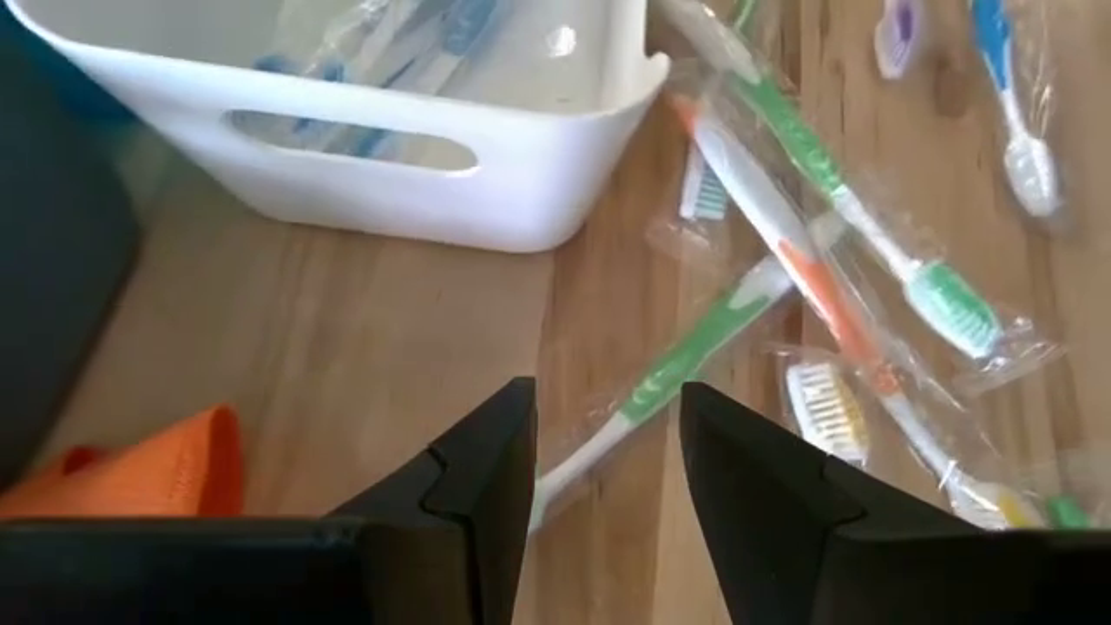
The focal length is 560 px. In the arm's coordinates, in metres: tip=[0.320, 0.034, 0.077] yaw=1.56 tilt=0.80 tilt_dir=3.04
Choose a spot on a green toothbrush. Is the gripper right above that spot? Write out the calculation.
Green toothbrush: at (946, 302)
Spot straight below the gripper: (577, 471)
Gap right in the image ~ 0.108 m
Gap up in the image ~ 0.045 m
Image right, in the arm's axes = (cos(yaw), sin(yaw)) = (cos(1.56), sin(1.56)) = (0.011, 1.000)
Image up, in the arm's axes = (-sin(yaw), cos(yaw)) = (-1.000, 0.011)
Move = gap right * image right + gap up * image up = 0.108 * (0.011, 1.000) + 0.045 * (-1.000, 0.011) = (-0.044, 0.108) m
Target = tip + move = (0.320, 0.034) + (-0.044, 0.108) = (0.276, 0.142) m
Distance to move = sqrt((-0.044)**2 + 0.108**2) = 0.117 m
Lined up (within 0.02 m)? 0.117 >= 0.02, so no
